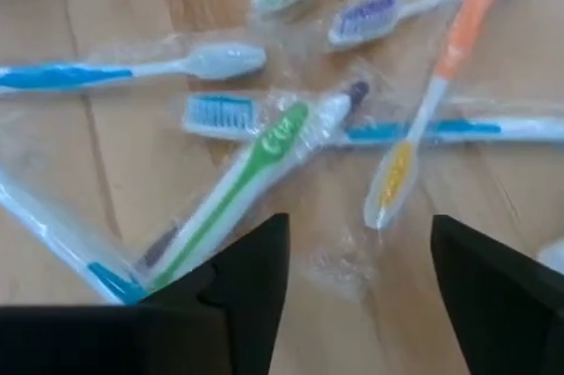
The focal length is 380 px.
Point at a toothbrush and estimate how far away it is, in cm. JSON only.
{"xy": [82, 249], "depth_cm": 11.7}
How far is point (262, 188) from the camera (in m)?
0.137
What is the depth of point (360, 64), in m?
0.166
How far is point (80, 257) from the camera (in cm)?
11.5
